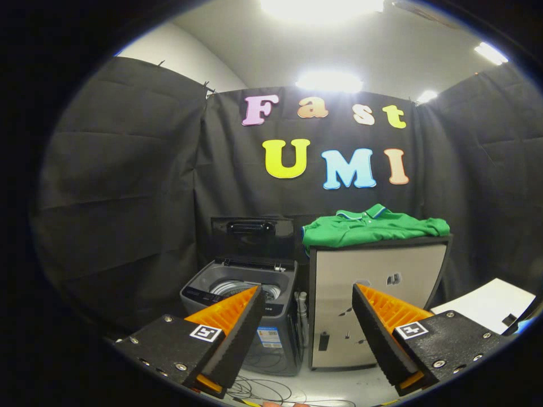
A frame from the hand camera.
What's the range from the camera to the small grey top-loading washing machine located at [283, 329]?
=> It's roughly 42.1cm from the lens.
The green polo shirt located at [375, 226] is how far from the camera?
=> 37.5cm from the camera.
Tell me the distance from the camera to the pale cabinet located at [337, 282].
=> Somewhere near 36.3cm.
The point at [264, 119] nearer to the lens than the point at [214, 311]? Write 1 for yes and 0 for no.
=> 0
I want to know how far the point at [353, 177] is from the camera.
=> I'd estimate 116.4cm.
Checking: how far is the point at [207, 148] from my camera right now?
=> It's about 117.8cm away.
